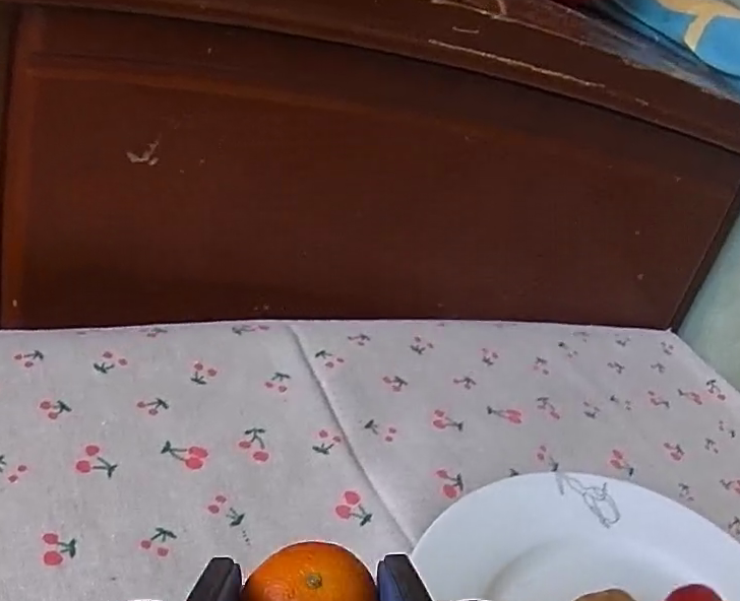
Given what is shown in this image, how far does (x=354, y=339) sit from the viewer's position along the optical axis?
1.224 feet

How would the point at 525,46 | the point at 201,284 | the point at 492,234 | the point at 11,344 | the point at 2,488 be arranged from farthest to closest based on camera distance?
the point at 492,234 → the point at 201,284 → the point at 525,46 → the point at 11,344 → the point at 2,488

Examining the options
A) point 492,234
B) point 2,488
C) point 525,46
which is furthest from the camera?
point 492,234

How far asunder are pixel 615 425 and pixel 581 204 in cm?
12.7

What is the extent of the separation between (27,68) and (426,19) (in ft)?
0.564

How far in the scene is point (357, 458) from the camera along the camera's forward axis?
1.011 ft

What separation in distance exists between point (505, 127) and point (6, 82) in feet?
0.786

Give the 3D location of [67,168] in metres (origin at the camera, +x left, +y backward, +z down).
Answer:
(0.134, -0.319, -0.062)

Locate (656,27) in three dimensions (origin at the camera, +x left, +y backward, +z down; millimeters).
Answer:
(-234, -564, -227)

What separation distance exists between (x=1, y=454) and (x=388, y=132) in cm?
22.6

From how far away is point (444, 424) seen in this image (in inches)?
13.40

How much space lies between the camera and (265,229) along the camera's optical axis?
0.369 meters

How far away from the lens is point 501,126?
1.235 feet

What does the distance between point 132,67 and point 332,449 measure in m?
0.183

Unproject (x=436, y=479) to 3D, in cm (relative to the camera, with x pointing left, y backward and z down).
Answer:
(-2.8, -30.4, 7.3)

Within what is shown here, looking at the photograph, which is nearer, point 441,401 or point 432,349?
point 441,401

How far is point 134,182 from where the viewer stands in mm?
334

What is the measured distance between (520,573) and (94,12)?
0.922ft

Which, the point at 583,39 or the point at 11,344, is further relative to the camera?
the point at 583,39

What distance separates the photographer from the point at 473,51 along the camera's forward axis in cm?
33.4

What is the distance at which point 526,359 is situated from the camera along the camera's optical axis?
411 mm

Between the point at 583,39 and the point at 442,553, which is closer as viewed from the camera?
the point at 442,553

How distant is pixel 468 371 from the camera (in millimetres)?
385
